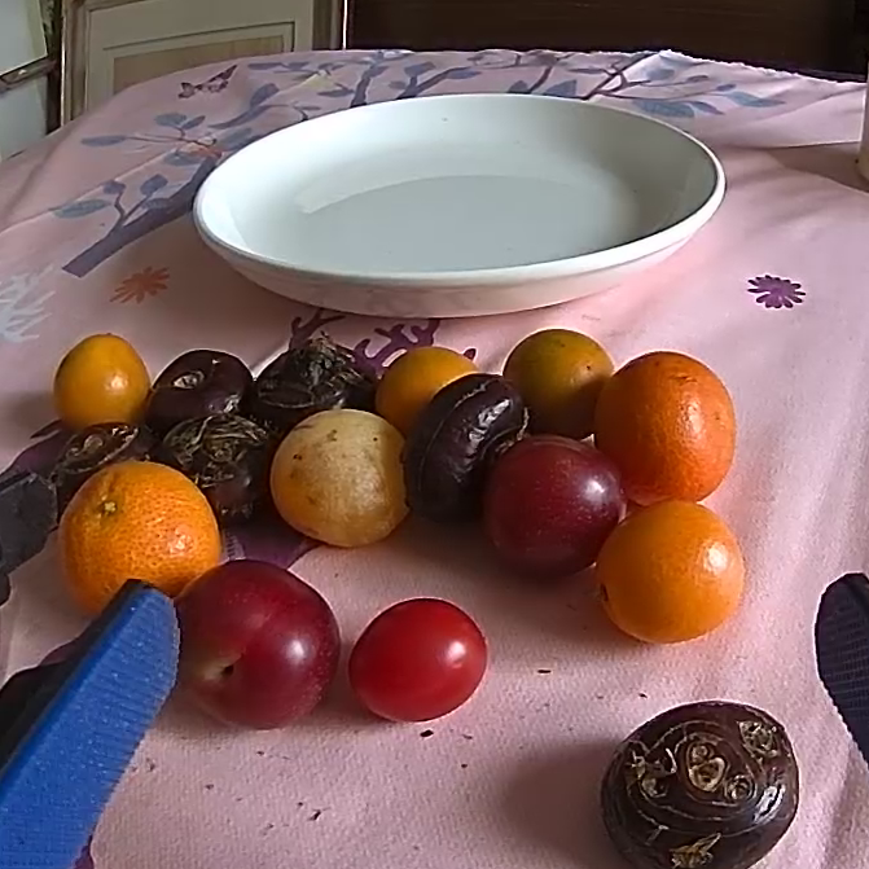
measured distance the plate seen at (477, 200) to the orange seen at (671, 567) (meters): 0.279
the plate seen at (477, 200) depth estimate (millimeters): 420
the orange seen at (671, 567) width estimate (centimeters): 3.5
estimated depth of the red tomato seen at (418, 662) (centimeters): 16.9
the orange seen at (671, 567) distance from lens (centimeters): 18.0
